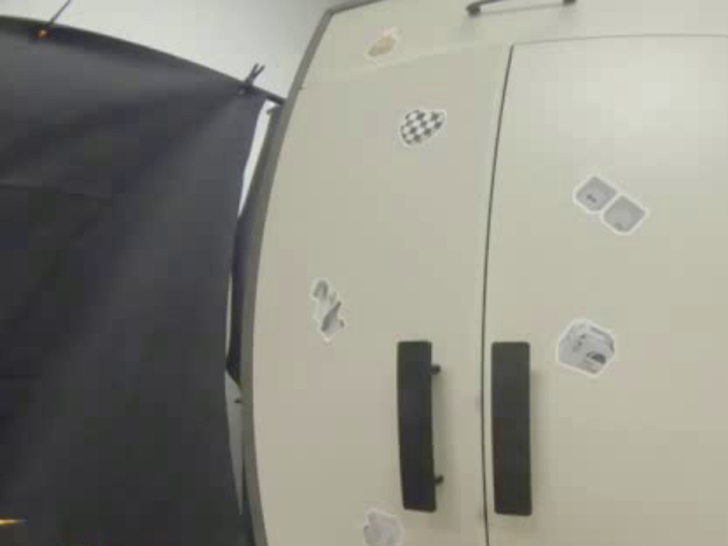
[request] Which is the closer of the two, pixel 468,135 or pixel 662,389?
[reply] Pixel 662,389
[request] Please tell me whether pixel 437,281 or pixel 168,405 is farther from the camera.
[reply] Pixel 168,405
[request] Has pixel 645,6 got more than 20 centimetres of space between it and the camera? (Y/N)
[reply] Y
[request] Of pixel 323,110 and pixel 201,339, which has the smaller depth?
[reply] Pixel 323,110
